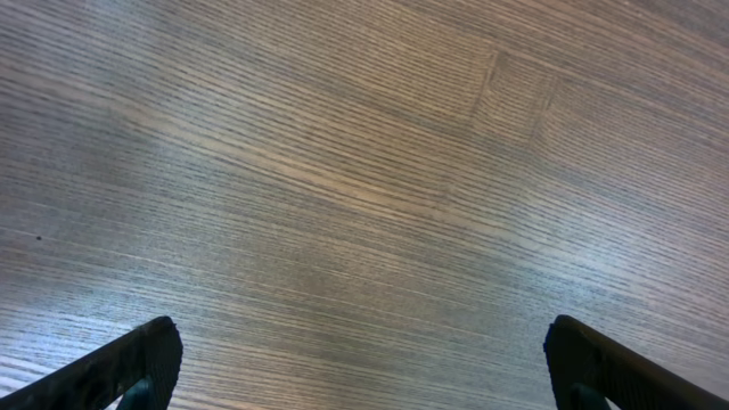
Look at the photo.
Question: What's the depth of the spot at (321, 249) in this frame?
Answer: I'd say 191 millimeters.

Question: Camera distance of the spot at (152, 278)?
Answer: The spot at (152, 278) sits about 179 millimeters away.

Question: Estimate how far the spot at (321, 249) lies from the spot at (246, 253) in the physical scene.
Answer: Somewhere around 37 millimeters.

